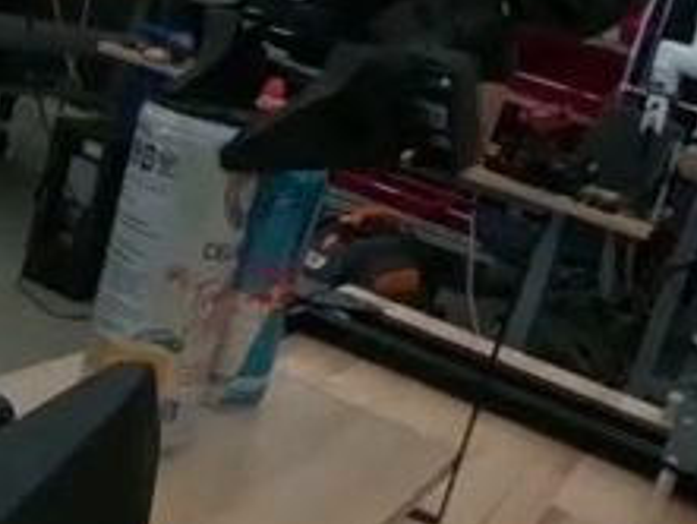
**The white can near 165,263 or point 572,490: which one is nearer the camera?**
the white can near 165,263

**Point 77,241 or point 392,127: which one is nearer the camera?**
point 392,127

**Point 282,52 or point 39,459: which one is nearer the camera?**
point 39,459

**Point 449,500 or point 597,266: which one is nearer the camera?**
point 449,500

